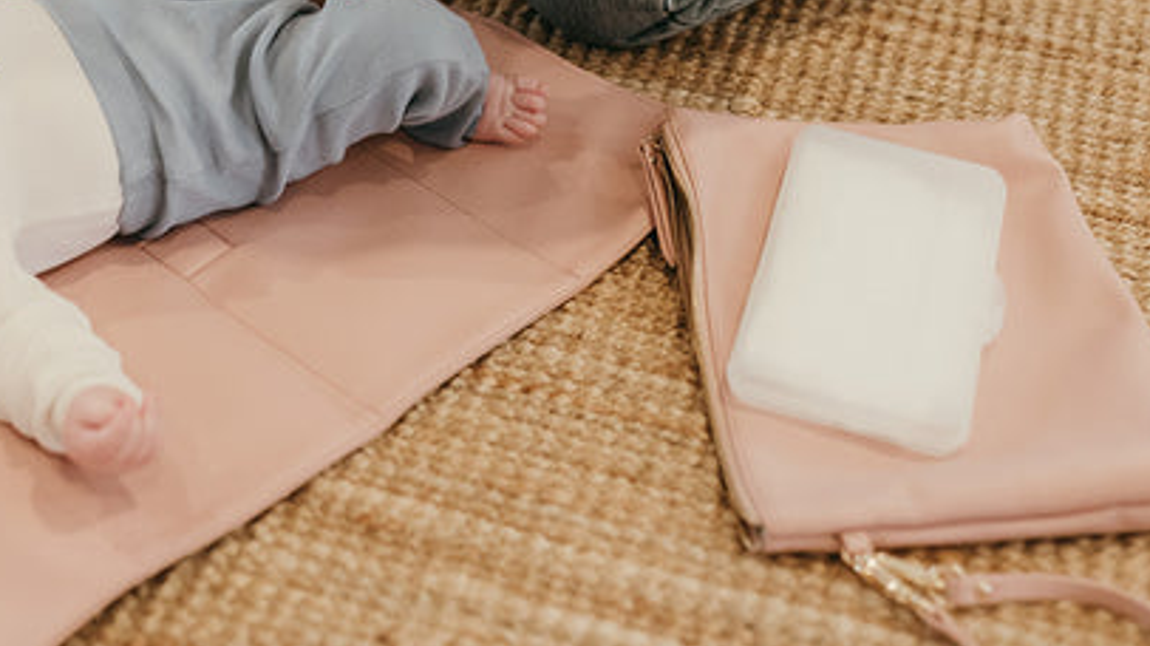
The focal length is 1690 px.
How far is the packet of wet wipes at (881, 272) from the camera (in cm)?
93.4
